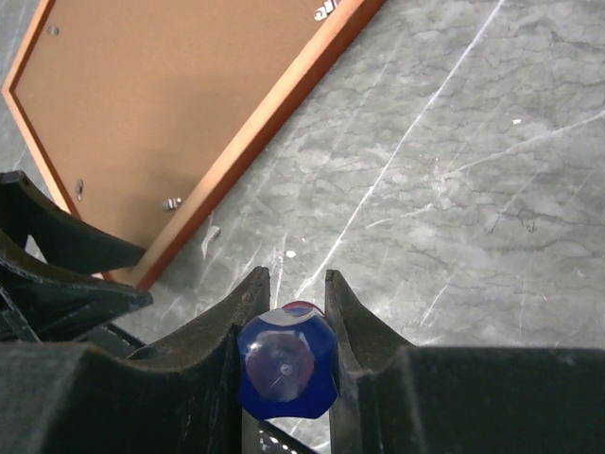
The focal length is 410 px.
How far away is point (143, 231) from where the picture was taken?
393 mm

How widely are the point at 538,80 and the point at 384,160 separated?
9.7 centimetres

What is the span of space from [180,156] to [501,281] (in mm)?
274

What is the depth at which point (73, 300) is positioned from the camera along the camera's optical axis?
0.29m

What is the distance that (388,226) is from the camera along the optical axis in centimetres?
26.7

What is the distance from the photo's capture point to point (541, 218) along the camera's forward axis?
0.22 metres

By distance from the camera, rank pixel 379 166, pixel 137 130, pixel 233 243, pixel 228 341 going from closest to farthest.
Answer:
1. pixel 228 341
2. pixel 379 166
3. pixel 233 243
4. pixel 137 130

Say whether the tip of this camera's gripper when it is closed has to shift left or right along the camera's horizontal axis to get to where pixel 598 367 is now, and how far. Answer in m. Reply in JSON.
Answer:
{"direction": "right", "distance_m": 0.026}

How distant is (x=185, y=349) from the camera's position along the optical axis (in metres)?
0.08

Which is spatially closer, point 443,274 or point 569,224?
point 569,224

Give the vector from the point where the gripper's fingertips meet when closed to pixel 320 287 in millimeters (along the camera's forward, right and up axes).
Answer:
(145, 15, -25)

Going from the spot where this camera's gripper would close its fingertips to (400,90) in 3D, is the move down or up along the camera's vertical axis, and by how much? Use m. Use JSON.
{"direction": "up", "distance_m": 0.106}

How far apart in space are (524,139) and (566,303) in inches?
3.62

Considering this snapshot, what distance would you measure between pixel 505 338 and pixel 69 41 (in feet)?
1.67

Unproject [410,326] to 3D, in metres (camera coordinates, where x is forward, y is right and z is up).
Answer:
(0.260, 0.069, -0.064)

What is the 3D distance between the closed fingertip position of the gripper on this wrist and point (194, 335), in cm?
6.7

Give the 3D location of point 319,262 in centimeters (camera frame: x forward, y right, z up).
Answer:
(29.4, 1.3, -2.5)

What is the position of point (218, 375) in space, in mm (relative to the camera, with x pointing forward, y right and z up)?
(71, -14, -26)

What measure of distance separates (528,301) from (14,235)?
0.35m

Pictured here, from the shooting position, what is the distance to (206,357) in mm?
67

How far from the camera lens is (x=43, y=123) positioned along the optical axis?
48.7 cm

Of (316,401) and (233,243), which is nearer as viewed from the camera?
(316,401)

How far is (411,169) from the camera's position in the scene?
10.16 inches

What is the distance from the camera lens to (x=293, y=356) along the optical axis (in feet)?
0.30

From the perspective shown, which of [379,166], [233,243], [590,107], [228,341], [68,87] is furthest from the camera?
[68,87]

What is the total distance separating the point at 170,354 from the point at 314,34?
0.27 meters

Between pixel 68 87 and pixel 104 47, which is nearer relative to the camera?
pixel 104 47
